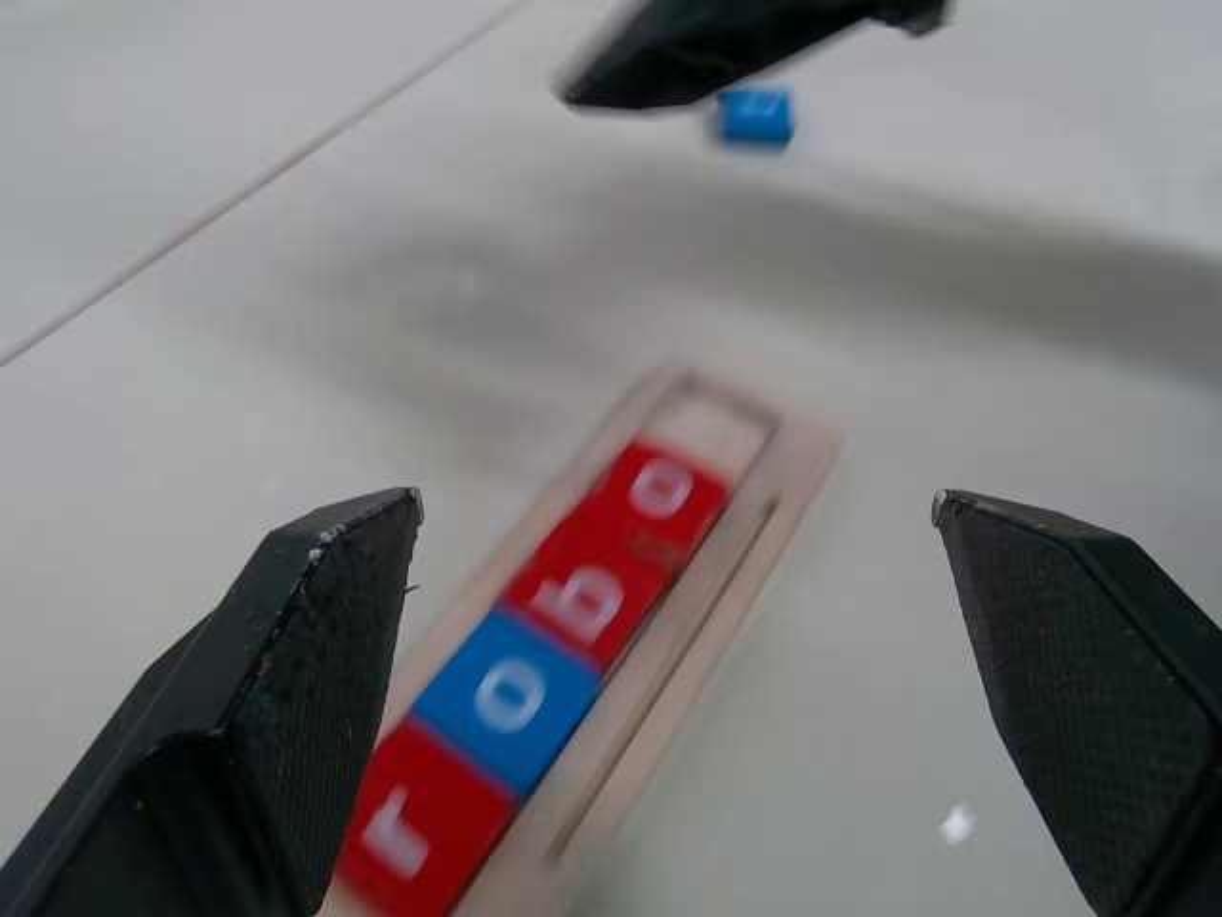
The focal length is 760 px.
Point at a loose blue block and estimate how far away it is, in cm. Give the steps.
Pixel: (758, 115)
Endpoints: (720, 117), (793, 117)
Apparent size = 793 - 720 = 73 px
True size ≈ 3.0 cm
Depth = focal length · true size / apparent size = 760 · 3.0 / 73 = 31.2 cm
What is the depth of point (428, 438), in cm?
21.9
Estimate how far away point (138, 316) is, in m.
0.246
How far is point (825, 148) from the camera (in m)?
0.307
